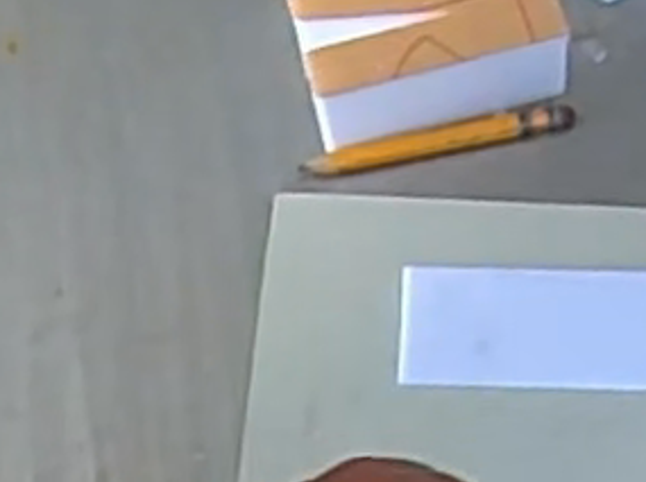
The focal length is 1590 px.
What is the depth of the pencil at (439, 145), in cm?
52.9
